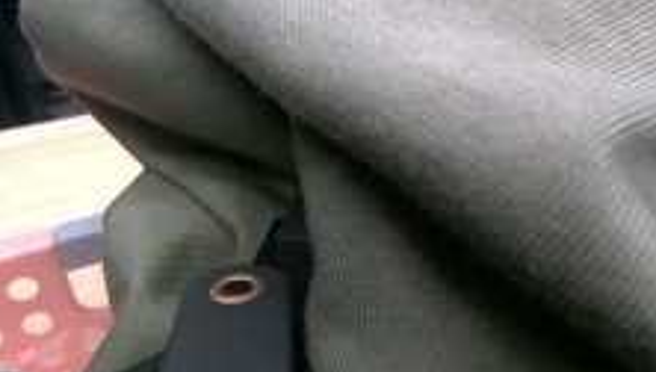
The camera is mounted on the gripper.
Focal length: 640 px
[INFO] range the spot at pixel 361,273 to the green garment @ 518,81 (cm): 2.7
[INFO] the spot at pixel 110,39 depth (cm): 9.3
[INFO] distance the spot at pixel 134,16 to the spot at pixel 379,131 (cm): 4.6
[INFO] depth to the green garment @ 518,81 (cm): 5.9
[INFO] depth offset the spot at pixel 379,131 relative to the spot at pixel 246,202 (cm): -4.1
